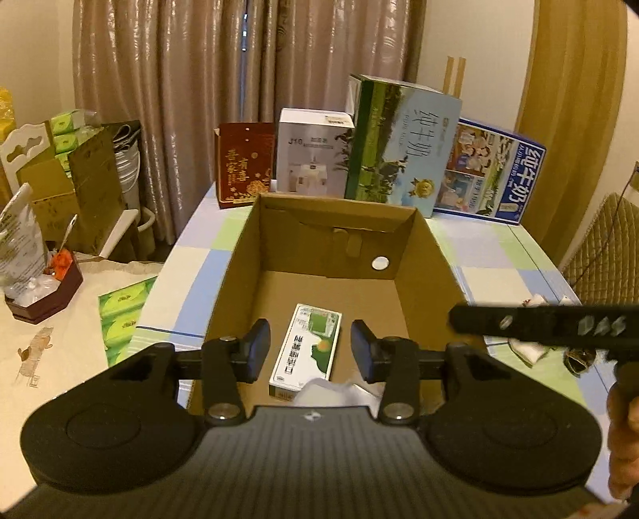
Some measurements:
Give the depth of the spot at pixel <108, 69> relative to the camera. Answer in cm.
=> Maybe 109.2 cm.
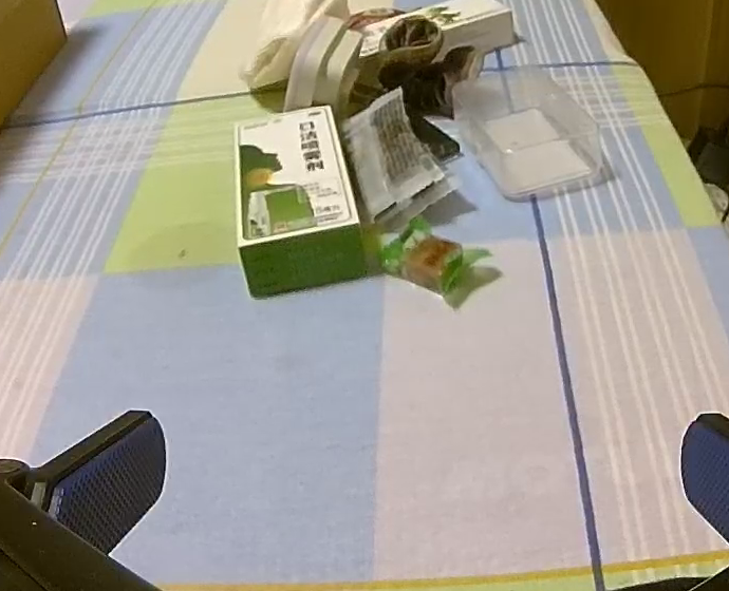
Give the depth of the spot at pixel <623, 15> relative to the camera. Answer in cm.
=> Maybe 93.8 cm.
